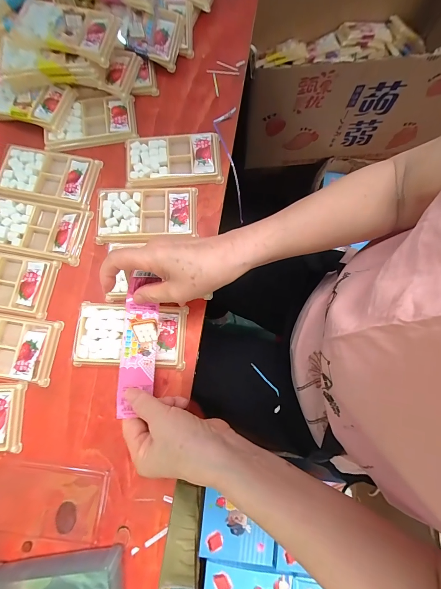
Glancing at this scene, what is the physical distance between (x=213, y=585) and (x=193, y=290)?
24.61 inches

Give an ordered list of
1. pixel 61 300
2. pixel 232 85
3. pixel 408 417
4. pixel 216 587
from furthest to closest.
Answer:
pixel 216 587 > pixel 232 85 > pixel 61 300 > pixel 408 417

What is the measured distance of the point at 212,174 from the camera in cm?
39.4

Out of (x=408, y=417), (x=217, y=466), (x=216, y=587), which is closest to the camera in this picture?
(x=408, y=417)

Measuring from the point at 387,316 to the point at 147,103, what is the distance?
0.447 m

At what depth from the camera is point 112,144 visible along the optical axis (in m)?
0.417

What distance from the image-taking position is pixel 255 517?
0.755 feet

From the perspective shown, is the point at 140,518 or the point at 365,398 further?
the point at 140,518

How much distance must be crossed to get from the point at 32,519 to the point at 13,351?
193mm

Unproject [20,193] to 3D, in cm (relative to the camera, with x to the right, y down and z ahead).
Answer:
(-27.8, -14.0, 38.7)

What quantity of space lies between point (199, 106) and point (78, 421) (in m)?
0.479

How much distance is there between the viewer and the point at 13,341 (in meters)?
0.351

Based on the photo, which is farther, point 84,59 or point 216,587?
point 216,587

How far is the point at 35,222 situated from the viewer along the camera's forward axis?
15.09 inches

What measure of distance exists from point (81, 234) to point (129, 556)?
0.391 m

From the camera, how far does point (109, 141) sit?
414 millimetres

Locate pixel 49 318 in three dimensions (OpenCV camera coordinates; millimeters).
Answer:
(-224, 32, 364)

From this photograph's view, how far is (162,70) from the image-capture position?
435mm

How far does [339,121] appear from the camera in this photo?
696 mm

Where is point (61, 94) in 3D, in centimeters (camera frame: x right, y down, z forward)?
(-23.6, -29.6, 41.2)

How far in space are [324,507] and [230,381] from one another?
0.913 ft

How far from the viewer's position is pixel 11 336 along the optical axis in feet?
1.155

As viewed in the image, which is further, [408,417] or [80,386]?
[80,386]
